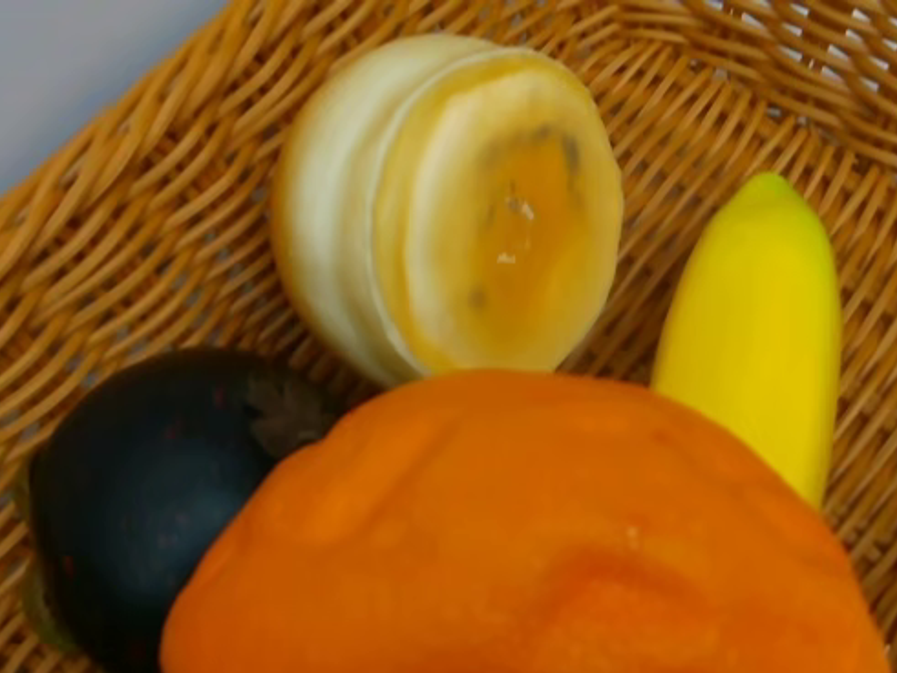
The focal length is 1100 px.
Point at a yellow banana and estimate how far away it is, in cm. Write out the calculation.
Pixel: (749, 328)
Opposite edges: (666, 327), (840, 346)
Size in the image = sqrt((840 - 666)**2 + (346 - 327)**2) = 175 px
Real size ~ 3.2 cm
Depth = focal length * real size / size in the image = 1100 * 3.2 / 175 = 20.1 cm
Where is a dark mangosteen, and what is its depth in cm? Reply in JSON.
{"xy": [139, 496], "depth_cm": 16.6}
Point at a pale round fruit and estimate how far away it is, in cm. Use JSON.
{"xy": [450, 203], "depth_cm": 18.6}
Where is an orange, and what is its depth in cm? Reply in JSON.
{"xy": [523, 620], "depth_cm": 8.9}
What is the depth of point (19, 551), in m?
0.22
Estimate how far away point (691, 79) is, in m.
0.27
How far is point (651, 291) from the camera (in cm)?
25.3
